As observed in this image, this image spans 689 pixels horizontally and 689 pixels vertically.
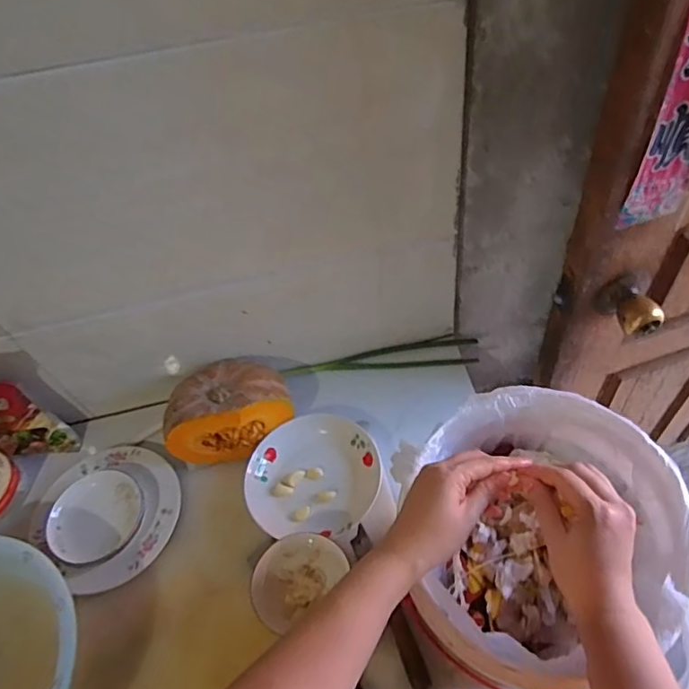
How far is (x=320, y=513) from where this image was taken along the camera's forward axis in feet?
2.46

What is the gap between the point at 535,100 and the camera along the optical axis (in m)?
0.63

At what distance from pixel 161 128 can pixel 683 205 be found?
56.3 centimetres

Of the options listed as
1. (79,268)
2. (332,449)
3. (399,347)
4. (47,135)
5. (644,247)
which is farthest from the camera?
(399,347)

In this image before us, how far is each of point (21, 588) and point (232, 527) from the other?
0.26 meters

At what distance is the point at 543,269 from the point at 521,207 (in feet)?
0.47

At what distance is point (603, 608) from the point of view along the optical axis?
0.38 meters

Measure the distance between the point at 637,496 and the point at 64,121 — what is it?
2.186ft

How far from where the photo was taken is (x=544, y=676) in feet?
1.37

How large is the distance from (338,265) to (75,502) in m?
0.48

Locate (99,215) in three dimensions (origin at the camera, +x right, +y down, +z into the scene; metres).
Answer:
(-0.275, -0.146, 0.659)

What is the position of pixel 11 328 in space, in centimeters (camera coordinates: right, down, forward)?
(-41.5, -1.9, 73.8)

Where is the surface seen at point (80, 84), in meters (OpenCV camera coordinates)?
(-0.237, -0.236, 0.532)

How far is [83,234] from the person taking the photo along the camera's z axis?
0.68m

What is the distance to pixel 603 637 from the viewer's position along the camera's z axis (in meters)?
0.38

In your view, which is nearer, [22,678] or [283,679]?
[283,679]

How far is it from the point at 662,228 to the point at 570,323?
160mm

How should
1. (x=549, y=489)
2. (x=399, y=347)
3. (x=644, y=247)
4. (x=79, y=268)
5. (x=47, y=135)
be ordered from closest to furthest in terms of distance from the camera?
(x=549, y=489) < (x=47, y=135) < (x=644, y=247) < (x=79, y=268) < (x=399, y=347)

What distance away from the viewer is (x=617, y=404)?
94.0 centimetres

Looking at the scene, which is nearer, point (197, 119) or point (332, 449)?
point (197, 119)

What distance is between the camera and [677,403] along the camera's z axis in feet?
3.35

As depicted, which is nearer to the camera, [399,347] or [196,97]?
[196,97]

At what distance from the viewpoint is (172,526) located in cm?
76.5
